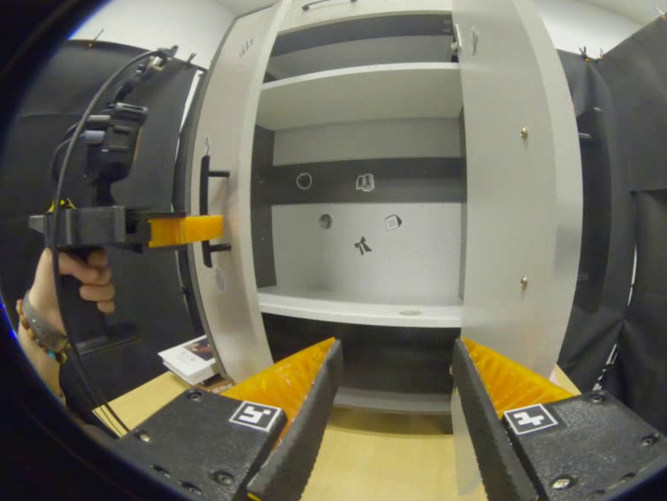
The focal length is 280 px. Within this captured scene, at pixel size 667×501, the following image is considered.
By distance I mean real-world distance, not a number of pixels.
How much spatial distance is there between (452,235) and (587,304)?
2.383 ft

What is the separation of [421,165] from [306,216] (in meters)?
0.330

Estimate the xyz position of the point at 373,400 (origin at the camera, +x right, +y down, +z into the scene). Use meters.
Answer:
(0.065, 0.362, 0.503)

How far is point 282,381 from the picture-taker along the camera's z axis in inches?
4.32

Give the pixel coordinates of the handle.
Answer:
[203,210]

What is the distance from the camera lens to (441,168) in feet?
1.906

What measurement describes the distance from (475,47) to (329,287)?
26.24 inches

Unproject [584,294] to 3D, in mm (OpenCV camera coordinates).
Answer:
(910, 211, 694)

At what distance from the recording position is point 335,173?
0.672 m

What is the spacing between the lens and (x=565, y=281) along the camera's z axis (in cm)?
9.0

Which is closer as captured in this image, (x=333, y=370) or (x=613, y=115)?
(x=333, y=370)

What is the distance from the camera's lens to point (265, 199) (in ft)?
2.345

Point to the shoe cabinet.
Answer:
[362, 92]

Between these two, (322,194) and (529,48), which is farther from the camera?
(322,194)

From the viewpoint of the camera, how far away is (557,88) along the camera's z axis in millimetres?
74

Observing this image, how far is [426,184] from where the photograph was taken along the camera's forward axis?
60.2 centimetres

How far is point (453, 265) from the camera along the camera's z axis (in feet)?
2.006

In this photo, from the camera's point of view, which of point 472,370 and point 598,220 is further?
point 598,220

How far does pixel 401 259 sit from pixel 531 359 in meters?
0.551
